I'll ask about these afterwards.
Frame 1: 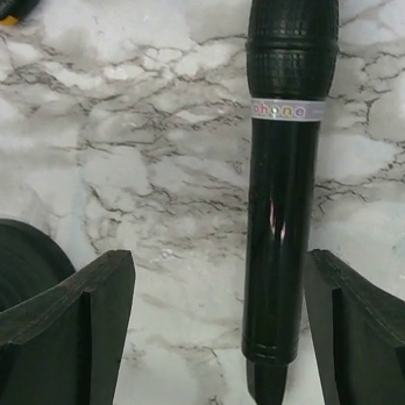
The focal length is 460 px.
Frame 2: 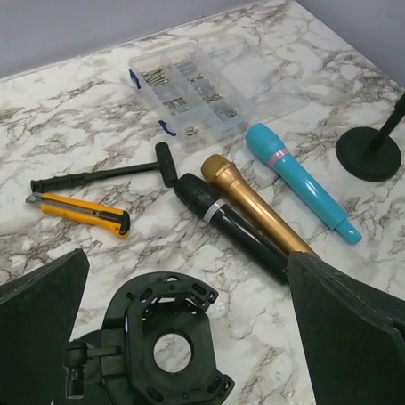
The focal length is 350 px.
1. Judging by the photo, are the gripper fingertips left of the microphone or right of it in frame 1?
left
